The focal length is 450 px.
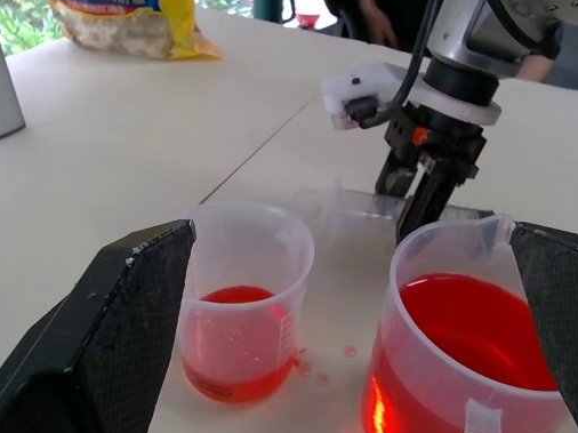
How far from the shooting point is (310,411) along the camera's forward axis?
24.6 centimetres

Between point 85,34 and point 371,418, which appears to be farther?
point 85,34

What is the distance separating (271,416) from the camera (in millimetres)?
244

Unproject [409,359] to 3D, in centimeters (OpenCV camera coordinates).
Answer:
(4.6, 5.4, 17.0)

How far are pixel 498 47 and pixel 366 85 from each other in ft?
0.257

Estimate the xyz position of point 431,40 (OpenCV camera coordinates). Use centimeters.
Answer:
(8.6, -10.7, 26.6)

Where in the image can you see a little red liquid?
(239,299)

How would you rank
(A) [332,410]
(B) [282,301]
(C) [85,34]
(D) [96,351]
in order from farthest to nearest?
(C) [85,34]
(A) [332,410]
(B) [282,301]
(D) [96,351]

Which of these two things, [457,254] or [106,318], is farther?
[457,254]

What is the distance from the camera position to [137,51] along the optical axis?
0.575 meters

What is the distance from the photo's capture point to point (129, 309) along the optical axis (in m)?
0.070

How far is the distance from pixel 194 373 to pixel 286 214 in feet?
0.313

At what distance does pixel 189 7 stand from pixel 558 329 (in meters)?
0.589

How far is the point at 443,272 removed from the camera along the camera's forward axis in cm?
22.9

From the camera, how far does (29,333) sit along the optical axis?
0.207 ft

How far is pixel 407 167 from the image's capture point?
0.308 meters

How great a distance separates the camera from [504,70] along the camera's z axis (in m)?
0.259

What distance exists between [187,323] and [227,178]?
20.6 centimetres
